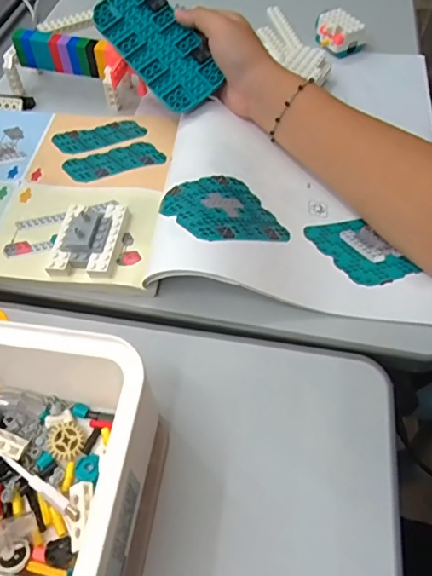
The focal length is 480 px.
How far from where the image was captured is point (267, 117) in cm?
39.8

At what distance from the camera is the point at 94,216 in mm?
357

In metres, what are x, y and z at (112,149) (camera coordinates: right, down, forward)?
(-0.095, -0.126, 0.429)

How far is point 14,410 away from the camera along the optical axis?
11.13 inches

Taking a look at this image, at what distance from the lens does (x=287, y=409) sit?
0.310 meters

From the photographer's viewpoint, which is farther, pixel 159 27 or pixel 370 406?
pixel 159 27

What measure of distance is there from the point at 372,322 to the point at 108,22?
0.344 m

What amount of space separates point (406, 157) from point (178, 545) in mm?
297

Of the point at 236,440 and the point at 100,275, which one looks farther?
the point at 100,275

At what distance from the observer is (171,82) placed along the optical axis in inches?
16.28

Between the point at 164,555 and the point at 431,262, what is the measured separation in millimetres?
266

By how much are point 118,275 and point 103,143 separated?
0.155 meters

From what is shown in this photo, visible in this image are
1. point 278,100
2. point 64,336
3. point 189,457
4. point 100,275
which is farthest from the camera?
point 278,100

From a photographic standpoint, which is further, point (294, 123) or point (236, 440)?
point (294, 123)

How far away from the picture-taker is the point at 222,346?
333 mm

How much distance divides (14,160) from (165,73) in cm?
15.7

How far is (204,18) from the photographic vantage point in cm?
39.0

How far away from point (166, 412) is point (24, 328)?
107mm

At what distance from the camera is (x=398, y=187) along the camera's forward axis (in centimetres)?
35.0

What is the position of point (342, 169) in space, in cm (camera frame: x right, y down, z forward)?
(10.1, -9.4, 37.5)

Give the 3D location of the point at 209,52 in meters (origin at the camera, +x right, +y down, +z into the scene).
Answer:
(-0.006, -0.205, 0.405)

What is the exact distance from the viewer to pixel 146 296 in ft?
1.159

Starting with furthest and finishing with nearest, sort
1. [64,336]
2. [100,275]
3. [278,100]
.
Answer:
[278,100] > [100,275] > [64,336]
